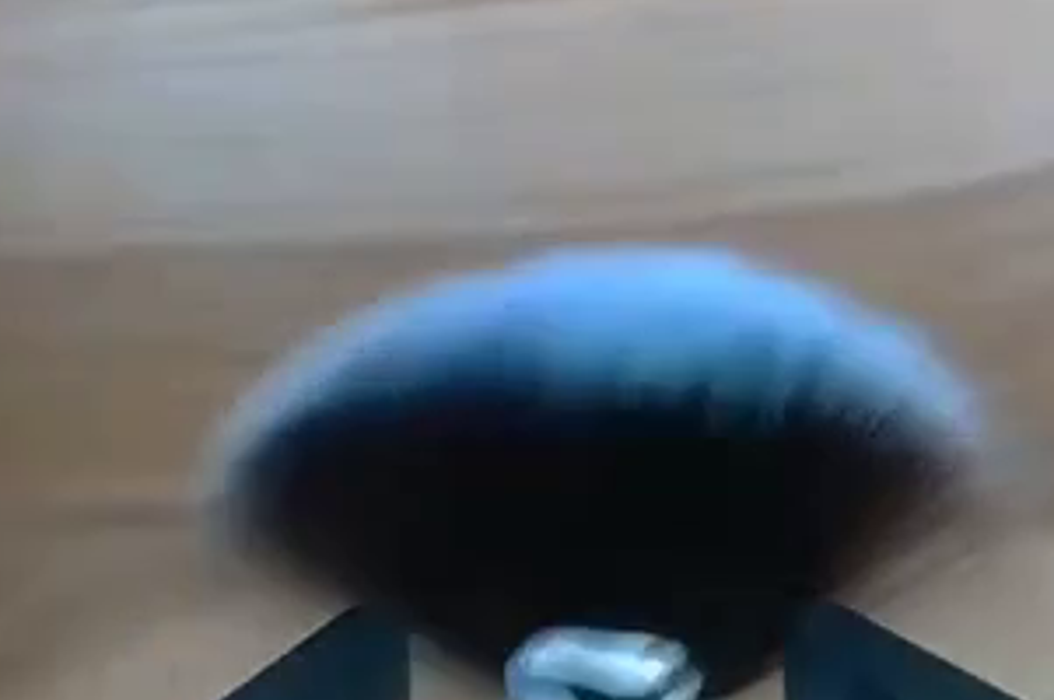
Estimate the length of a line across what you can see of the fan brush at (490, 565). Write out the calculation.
Physical span ≈ 6.1 cm
Endpoints: (225, 426), (730, 692)
Span in pixels = √((730 − 225)² + (692 − 426)²) = 571 px
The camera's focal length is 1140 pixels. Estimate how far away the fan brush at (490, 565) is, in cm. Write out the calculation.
Depth = focal length × physical span / span in pixels = 1140 × 6.1 / 571 = 12.2 cm
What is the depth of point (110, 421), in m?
0.120
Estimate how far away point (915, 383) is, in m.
0.114
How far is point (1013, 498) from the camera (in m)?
0.119
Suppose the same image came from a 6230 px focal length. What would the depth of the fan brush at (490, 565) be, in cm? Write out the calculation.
Depth = focal length × physical span / span in pixels = 6230 × 6.1 / 571 = 66.6 cm
